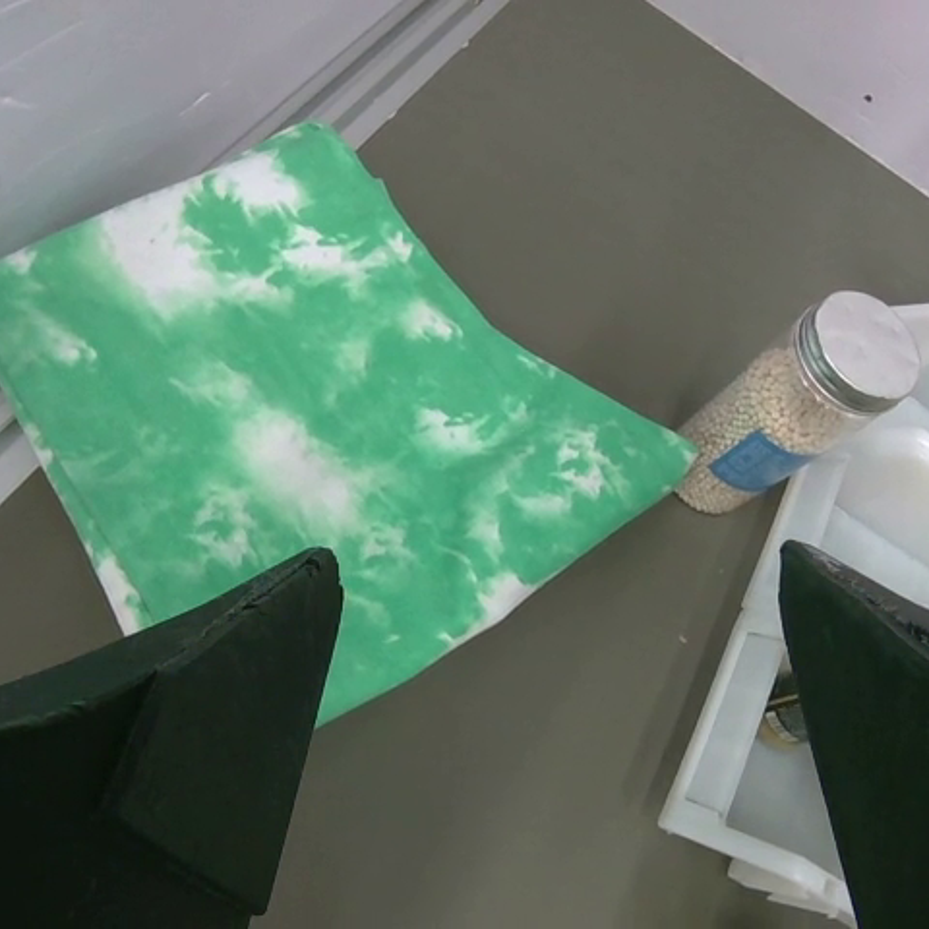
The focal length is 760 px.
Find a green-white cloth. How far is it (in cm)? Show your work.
Pixel: (246, 376)
Edge pixels: (214, 171), (461, 641)
Apparent span = √((461 - 214)² + (641 - 171)²) = 531 px
Physical span ≈ 26.2 cm
Depth = focal length · physical span / apparent span = 760 · 26.2 / 531 = 37.5 cm
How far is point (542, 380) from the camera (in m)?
0.406
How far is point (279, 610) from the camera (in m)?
0.118
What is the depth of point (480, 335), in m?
0.409
